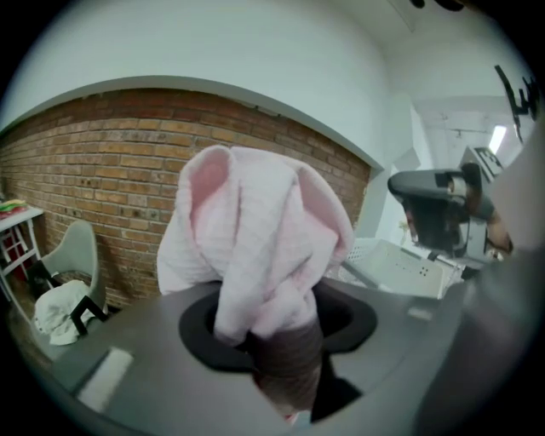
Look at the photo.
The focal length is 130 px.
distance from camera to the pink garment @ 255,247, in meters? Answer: The distance from the camera to the pink garment @ 255,247 is 0.065 m.
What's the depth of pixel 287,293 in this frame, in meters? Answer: Seen from the camera, pixel 287,293 lies at a depth of 0.070 m.
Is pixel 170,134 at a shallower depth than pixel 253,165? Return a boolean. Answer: False
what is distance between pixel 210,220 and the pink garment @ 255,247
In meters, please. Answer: Pixel 210,220 and the pink garment @ 255,247 sit about 0.038 m from each other.
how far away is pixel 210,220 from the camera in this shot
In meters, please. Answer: The distance from the camera to pixel 210,220 is 0.080 m.
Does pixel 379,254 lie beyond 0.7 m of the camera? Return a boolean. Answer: False
